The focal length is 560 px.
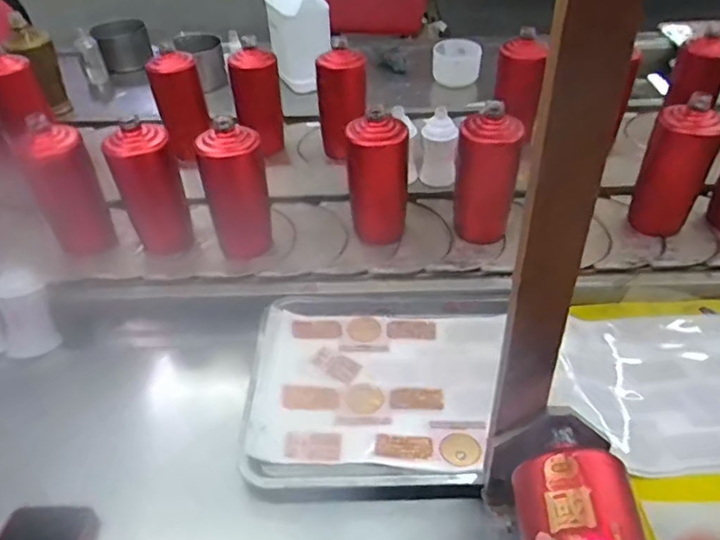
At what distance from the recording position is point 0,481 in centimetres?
58.1

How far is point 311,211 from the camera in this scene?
0.879 m

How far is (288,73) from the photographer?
1.295 meters

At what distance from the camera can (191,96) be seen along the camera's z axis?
3.294 ft

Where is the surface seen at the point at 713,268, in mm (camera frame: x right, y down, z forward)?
(489, -1, 767)

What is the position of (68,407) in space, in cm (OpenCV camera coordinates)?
(-34.4, 16.3, 67.4)

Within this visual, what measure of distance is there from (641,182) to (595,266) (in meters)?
0.147

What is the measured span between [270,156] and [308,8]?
37.5 centimetres

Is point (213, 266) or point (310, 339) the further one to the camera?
point (213, 266)

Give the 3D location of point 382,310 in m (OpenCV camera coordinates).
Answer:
(0.029, 0.052, 0.724)

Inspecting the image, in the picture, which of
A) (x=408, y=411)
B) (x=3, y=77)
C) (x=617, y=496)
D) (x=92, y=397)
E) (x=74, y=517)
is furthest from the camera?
(x=3, y=77)

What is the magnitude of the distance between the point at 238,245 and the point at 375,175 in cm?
22.0

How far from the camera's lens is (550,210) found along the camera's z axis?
0.349 metres

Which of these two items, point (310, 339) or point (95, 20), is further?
point (95, 20)

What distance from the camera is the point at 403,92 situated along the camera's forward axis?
1333 mm

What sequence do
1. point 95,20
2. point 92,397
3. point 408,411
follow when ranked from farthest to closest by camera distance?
point 95,20 > point 92,397 > point 408,411

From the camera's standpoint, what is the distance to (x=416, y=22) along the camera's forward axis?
2.253 meters

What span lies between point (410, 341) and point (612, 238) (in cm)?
38.4

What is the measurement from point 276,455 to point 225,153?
14.65 inches

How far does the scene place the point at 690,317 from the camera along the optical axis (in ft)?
2.341

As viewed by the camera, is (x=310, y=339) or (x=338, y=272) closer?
(x=310, y=339)

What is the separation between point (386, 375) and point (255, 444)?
17.0cm

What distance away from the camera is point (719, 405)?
61.2 centimetres
